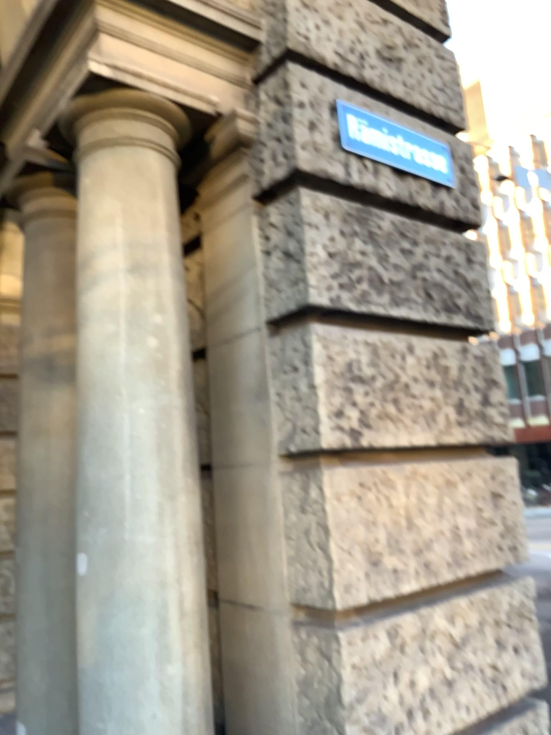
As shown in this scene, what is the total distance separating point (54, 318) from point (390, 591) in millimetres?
1710

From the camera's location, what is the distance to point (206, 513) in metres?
2.46

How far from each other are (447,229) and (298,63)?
97cm

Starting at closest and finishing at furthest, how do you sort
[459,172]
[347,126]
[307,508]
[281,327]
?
[307,508]
[281,327]
[347,126]
[459,172]

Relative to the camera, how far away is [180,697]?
1.84 m

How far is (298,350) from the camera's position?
223 cm

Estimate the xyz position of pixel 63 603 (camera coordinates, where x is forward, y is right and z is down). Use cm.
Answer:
(235, -80, 92)

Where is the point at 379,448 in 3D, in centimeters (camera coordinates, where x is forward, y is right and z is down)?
(231, 39, 33)

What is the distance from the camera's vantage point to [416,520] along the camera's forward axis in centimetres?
229

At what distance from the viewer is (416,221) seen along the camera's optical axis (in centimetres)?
266

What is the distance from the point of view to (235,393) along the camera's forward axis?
2.45 metres

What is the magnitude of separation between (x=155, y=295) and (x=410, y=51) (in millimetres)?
1796

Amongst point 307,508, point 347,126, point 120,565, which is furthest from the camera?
point 347,126

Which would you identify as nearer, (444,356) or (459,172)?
(444,356)

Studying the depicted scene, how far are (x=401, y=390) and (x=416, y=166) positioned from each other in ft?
3.34

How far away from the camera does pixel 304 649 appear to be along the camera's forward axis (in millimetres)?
2068

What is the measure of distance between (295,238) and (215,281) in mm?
491

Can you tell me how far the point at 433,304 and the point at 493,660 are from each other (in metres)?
1.43

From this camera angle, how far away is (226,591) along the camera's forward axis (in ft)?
7.84

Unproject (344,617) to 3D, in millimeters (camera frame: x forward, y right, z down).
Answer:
(2055, 232, 853)

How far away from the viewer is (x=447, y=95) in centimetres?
297

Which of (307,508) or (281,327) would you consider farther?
(281,327)

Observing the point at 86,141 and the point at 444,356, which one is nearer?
the point at 86,141
